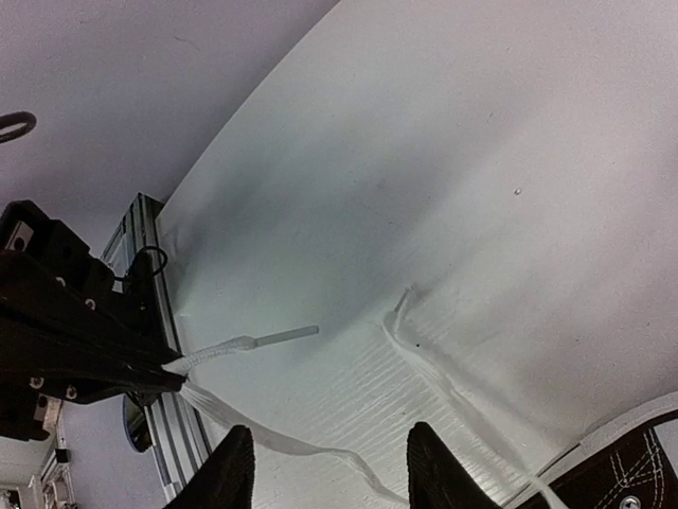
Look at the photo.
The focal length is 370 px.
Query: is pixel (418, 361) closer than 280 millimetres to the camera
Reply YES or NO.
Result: YES
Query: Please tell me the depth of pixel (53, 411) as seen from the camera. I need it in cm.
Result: 58.1 centimetres
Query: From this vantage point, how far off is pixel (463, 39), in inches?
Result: 10.1 inches
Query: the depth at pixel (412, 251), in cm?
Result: 23.5 centimetres
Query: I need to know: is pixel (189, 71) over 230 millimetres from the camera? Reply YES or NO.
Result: YES
